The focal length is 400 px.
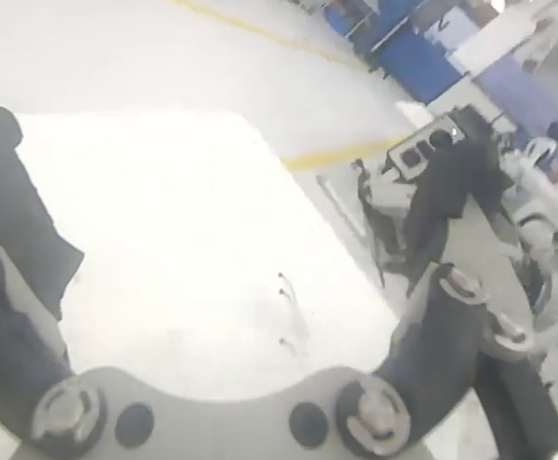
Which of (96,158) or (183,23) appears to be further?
(183,23)

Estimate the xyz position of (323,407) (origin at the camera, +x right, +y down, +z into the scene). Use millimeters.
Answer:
(6, 26, 71)

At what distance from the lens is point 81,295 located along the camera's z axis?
0.348 m

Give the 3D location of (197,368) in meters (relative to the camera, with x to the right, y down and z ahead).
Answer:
(-0.079, 0.119, 0.402)

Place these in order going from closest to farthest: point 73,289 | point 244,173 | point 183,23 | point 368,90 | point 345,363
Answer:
point 73,289 → point 345,363 → point 244,173 → point 183,23 → point 368,90

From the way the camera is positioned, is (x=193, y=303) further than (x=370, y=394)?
Yes

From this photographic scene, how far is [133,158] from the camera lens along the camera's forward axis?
0.479 meters

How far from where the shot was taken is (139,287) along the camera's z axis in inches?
15.63

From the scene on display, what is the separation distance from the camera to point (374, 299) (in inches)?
28.79

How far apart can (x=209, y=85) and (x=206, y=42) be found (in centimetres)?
53.8

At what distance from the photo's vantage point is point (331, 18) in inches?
227.77

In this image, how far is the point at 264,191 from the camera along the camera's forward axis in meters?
0.670

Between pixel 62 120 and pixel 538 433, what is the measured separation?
0.471 m

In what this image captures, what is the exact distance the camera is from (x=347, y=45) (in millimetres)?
5951

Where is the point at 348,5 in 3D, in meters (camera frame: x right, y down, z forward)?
(1.051, -3.407, 5.665)

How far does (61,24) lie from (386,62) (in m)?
5.417

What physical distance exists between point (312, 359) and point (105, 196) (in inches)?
12.01

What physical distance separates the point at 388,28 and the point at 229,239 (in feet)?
20.472

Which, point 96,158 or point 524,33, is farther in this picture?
point 524,33

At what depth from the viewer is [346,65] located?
525.7cm

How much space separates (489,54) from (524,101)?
0.865 metres

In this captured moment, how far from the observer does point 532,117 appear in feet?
17.681

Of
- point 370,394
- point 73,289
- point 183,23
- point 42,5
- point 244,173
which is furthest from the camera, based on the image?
point 183,23
